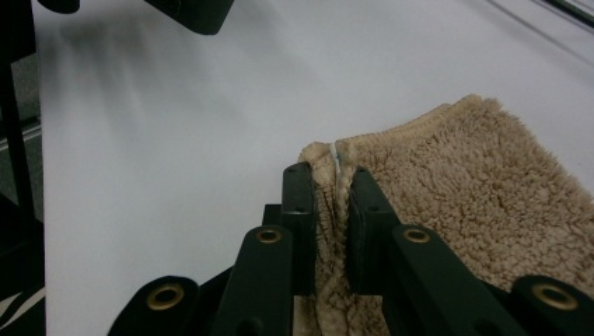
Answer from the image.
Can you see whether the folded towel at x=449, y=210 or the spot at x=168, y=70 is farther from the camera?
the spot at x=168, y=70
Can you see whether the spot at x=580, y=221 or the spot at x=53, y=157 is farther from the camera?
the spot at x=53, y=157
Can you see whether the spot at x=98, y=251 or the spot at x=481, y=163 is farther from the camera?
the spot at x=98, y=251
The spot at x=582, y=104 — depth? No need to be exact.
about 153 millimetres
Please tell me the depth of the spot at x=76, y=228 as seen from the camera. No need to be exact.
about 145 millimetres
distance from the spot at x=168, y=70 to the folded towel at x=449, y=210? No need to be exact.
about 182 millimetres
